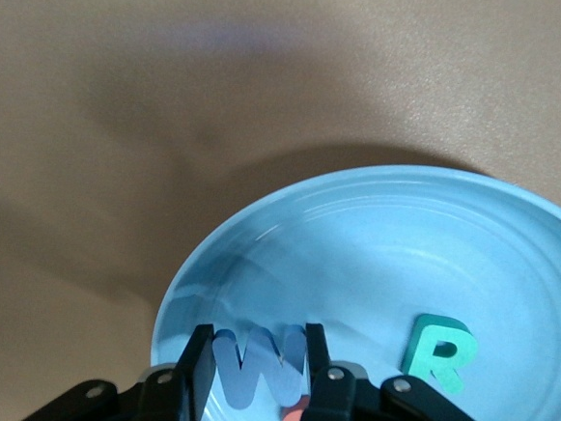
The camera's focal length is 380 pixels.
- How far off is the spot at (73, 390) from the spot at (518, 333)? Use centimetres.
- 16.9 centimetres
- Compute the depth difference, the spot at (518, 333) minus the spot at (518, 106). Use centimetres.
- 2.6 centimetres
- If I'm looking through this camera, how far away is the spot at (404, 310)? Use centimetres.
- 16.0 centimetres
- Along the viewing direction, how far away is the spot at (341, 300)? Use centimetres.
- 16.1 centimetres
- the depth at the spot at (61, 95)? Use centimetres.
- 14.8 centimetres
